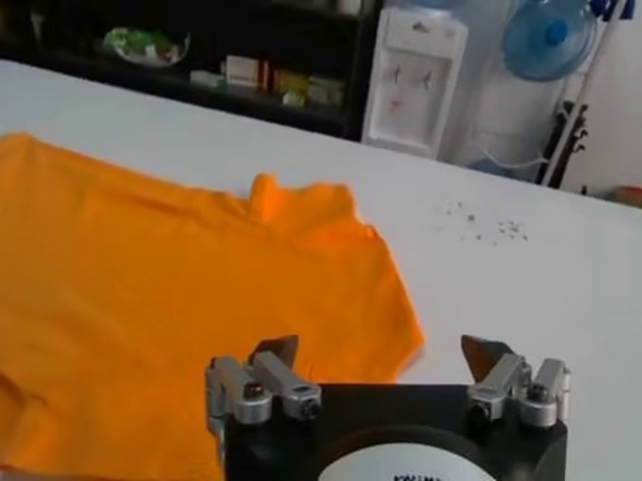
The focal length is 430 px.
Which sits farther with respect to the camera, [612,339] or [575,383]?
[612,339]

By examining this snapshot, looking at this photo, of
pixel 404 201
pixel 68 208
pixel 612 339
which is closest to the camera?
pixel 612 339

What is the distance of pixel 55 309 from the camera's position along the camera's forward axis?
360 millimetres

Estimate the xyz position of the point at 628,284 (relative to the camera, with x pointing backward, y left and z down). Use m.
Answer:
(-0.457, -0.348, 0.049)

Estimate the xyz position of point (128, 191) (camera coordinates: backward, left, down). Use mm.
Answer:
(-504, 213, -55)

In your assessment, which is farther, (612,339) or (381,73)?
(381,73)

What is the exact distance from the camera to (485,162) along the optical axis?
5.663 feet

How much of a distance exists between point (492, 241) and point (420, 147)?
1156 mm

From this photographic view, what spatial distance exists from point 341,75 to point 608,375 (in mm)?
1712

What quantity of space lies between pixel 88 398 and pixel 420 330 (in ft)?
0.837

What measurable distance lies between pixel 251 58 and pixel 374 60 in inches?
25.08

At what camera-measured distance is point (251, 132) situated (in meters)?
0.686

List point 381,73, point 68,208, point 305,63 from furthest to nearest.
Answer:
point 305,63 > point 381,73 > point 68,208

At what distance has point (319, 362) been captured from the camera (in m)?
0.341

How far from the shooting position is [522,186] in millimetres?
635

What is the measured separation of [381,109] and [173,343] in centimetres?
138.5

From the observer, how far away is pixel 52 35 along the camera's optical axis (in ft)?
6.532

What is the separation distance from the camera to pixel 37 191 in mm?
494

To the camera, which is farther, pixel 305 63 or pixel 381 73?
pixel 305 63

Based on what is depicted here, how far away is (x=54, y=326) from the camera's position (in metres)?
0.347

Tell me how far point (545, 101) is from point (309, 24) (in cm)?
101.1

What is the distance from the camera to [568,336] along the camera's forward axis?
1.256ft

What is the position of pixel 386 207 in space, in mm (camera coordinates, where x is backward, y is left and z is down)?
(-544, -84, -42)
